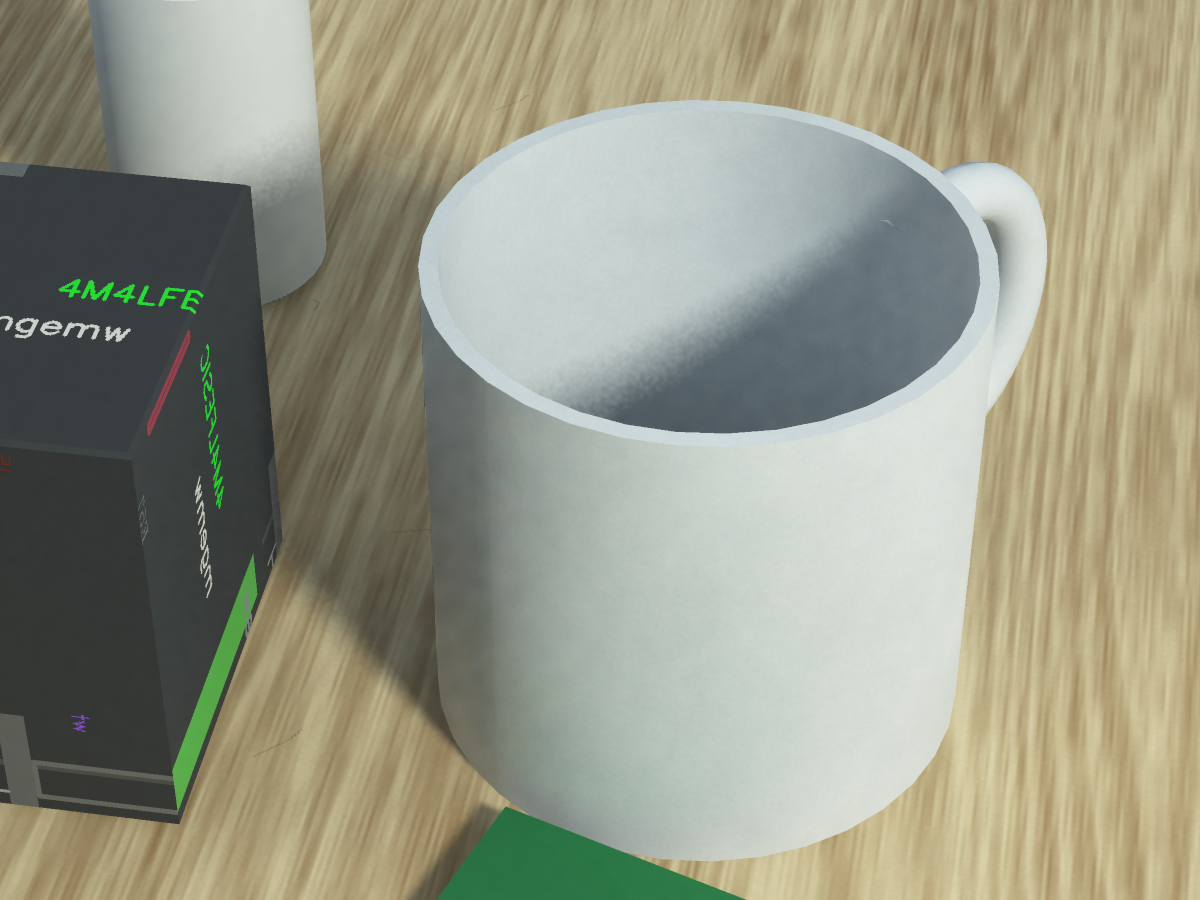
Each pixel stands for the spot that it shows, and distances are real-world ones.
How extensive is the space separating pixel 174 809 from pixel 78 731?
21mm

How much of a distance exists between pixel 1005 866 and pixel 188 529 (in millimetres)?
143

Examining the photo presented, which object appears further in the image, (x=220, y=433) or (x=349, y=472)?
(x=349, y=472)

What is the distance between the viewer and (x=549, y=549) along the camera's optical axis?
45.2cm

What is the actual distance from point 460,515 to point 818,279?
84mm

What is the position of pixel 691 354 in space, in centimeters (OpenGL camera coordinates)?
(1.6, 1.7, -52.9)

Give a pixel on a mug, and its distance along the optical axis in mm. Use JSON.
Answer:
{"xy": [711, 562], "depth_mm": 444}

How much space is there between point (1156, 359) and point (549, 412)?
0.630 feet

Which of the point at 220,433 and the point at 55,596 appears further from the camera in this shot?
the point at 220,433

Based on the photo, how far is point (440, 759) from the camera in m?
0.504

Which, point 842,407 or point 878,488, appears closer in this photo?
point 878,488

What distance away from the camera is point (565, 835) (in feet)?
1.585

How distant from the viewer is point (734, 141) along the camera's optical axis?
50.0cm

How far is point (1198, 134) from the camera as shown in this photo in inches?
25.49

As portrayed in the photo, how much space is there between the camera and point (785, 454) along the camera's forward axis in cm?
43.2

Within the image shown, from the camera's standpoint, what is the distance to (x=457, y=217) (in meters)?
0.476

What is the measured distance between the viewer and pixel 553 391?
1.719 feet

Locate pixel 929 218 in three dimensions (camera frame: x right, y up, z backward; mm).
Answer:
(53, 38, -484)
